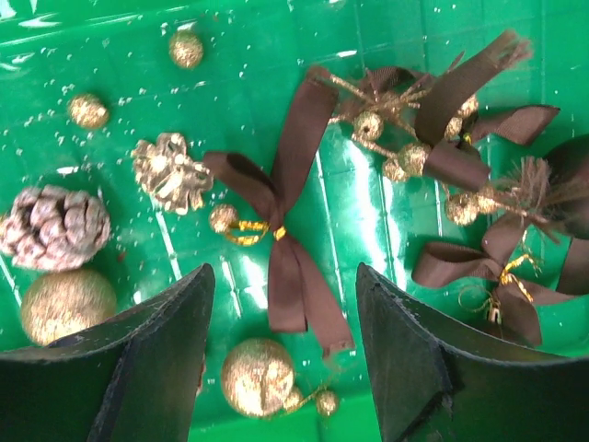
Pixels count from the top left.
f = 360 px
Question: If we want the gripper farther from the gold ribbed bauble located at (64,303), do we nudge it right or left?
a: right
b: left
Answer: a

Question: Which horizontal direction in the frame should the gripper slide to get away from the glossy ball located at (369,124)?
a: left
b: right
Answer: a

Question: Which way along the image's horizontal axis does the glossy ball need to go to meet the pinecone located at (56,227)? Select left or right.
a: left
b: right
Answer: a

Question: As seen in the frame, should the glossy ball be carried up or down to reach the pinecone?
a: up
b: down
Answer: b

